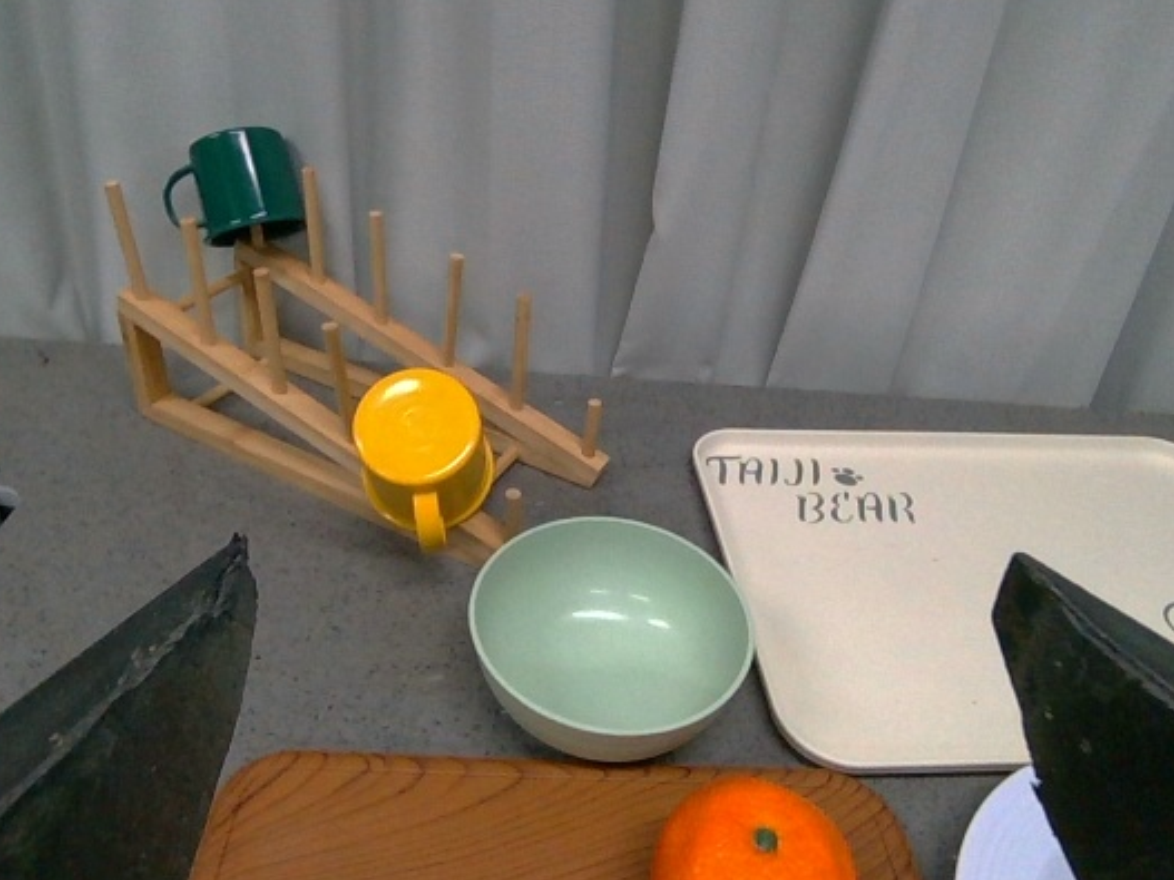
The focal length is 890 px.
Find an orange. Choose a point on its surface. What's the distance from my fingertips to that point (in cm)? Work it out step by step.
Where the fingertips would meet: at (626, 578), depth ≈ 10.2 cm
Orange: at (754, 863), depth ≈ 30.3 cm
Ahead = object depth − fingertip depth = 30.3 − 10.2 = 20.1 cm
Right of the fingertips ≈ 6.4 cm
Down from the fingertips ≈ 13.5 cm
Total distance = √(ahead² + right² + down²) = √(20.1² + 6.4² + 13.5²) = 25.0 cm
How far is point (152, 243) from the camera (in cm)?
67.6
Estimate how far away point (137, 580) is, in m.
0.504
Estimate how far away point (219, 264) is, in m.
0.675
